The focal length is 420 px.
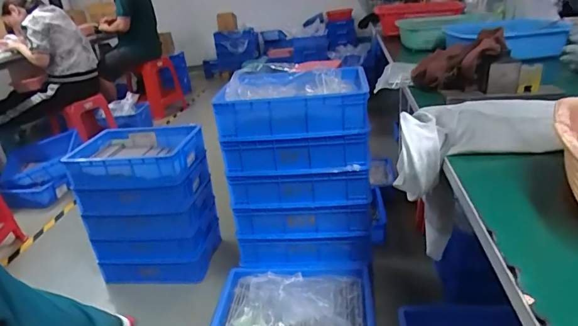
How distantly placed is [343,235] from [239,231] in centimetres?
30.1

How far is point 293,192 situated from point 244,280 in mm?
297

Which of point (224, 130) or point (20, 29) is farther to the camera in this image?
point (20, 29)

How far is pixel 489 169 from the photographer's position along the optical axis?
0.56 metres

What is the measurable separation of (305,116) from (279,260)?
0.46 meters

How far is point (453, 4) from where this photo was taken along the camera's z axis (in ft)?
4.23

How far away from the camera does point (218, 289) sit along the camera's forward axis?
166.8 cm

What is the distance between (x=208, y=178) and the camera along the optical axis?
62.12 inches

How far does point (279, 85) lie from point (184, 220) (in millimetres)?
554

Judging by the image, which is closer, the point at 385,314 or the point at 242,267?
the point at 242,267

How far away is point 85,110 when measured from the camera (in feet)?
8.01

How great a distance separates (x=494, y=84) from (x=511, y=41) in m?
0.30

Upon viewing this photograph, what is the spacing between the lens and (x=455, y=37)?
106.2 centimetres

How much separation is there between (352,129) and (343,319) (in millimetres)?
467

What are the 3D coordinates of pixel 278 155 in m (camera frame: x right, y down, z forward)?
(-0.027, -0.019, 1.093)

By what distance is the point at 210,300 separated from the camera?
5.440 ft

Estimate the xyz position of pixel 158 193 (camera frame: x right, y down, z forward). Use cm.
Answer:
(-42.9, 10.0, 136.1)

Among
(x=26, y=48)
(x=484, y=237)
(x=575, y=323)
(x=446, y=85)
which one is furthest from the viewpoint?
(x=26, y=48)

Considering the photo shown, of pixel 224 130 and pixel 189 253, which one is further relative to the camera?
pixel 189 253

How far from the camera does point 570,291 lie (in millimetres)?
468

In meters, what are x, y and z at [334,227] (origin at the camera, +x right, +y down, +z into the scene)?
(0.128, 0.180, 1.164)

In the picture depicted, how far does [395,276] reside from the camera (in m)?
1.39

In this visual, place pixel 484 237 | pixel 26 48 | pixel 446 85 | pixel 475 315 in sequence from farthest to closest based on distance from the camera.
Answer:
pixel 26 48 > pixel 475 315 > pixel 446 85 > pixel 484 237
